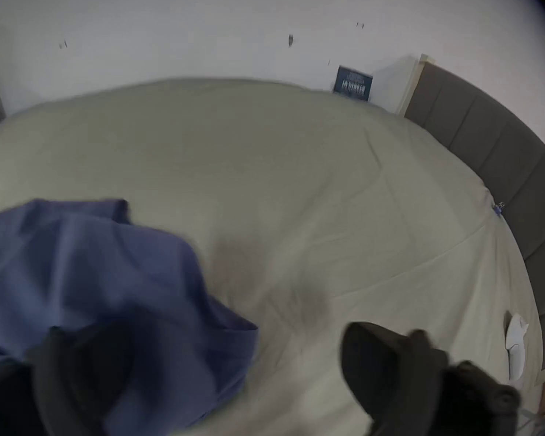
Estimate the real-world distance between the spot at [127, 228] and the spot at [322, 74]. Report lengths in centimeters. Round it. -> I get 91 centimeters.
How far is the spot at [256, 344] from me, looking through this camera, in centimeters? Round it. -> The depth is 13 centimeters.
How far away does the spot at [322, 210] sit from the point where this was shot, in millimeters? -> 243 millimeters.
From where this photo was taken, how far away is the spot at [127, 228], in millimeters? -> Roughly 120 millimeters from the viewpoint.
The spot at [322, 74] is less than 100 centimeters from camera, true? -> Yes.
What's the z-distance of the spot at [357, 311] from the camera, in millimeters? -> Estimated at 170 millimeters.
